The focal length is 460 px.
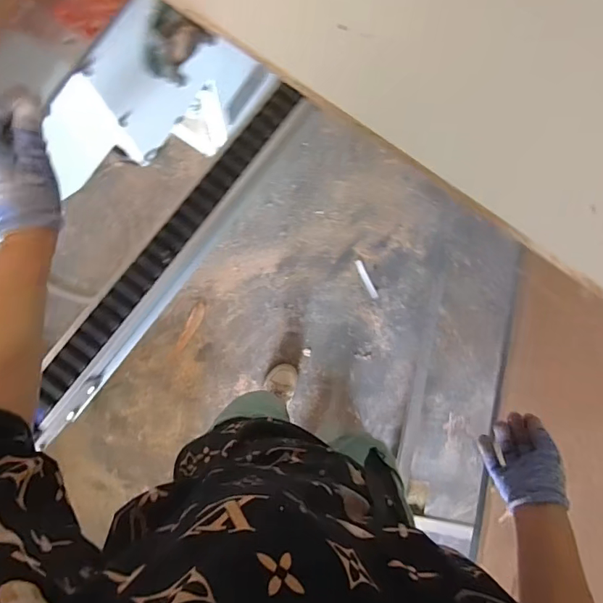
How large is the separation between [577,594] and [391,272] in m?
0.896

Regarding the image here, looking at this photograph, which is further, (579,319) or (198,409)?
(198,409)

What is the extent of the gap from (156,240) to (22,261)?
0.140 meters

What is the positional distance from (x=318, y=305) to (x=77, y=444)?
752 millimetres

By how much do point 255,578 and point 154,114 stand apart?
0.668 m

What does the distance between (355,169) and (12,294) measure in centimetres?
105.2

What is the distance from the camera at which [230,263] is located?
125.3cm

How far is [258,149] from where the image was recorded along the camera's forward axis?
49.9 cm

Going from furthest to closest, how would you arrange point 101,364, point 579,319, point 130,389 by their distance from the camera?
point 130,389 > point 579,319 > point 101,364

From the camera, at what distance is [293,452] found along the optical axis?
497 mm

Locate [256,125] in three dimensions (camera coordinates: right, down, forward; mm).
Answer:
(-49, -192, 499)

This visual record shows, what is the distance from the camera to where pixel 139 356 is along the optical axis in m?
1.230

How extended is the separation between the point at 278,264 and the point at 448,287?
1.579 feet

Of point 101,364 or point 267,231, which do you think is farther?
point 267,231

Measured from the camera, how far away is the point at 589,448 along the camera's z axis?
0.682 metres

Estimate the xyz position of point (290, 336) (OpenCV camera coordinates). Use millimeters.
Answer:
(-29, 97, 1267)

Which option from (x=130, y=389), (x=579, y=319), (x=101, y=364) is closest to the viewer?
(x=101, y=364)

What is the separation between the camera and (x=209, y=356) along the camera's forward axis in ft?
4.142

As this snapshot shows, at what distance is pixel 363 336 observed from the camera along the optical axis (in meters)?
1.271

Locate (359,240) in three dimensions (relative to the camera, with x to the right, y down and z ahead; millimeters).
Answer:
(159, -167, 1261)

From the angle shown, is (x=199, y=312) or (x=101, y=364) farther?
(x=199, y=312)

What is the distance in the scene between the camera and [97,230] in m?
1.242

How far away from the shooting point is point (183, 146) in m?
1.232
